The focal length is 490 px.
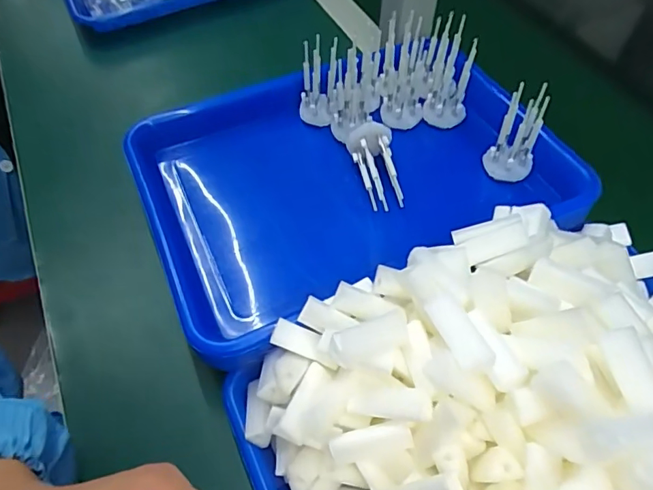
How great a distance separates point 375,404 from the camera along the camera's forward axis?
0.275 metres

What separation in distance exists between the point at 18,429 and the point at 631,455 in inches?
12.01

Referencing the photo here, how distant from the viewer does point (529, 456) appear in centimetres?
25.6

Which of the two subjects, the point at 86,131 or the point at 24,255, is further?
the point at 24,255

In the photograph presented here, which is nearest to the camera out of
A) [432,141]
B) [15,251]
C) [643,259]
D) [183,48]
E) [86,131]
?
[643,259]

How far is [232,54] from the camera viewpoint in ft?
2.056

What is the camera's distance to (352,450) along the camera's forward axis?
0.268m

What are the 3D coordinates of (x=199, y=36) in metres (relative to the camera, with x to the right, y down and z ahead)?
(-0.162, -0.262, 0.631)

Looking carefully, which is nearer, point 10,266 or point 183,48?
point 183,48

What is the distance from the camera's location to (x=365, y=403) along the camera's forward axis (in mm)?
278

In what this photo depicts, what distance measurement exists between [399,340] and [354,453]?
0.225ft

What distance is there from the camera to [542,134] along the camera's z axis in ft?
1.324

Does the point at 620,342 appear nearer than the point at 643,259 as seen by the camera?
Yes

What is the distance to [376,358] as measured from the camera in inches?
10.81

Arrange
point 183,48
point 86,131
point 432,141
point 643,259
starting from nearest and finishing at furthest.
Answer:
point 643,259
point 432,141
point 183,48
point 86,131

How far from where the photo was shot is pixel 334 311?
30.2 cm

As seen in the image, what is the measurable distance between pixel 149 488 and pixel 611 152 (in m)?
1.472

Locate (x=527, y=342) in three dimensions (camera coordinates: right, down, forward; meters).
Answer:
(0.112, 0.055, 0.277)

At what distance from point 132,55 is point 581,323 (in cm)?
58.9

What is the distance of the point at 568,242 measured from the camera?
13.29 inches

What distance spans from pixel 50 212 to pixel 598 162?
4.399 ft

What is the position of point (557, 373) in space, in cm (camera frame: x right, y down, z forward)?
(11.4, 6.4, 24.6)

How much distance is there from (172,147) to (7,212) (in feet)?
2.000
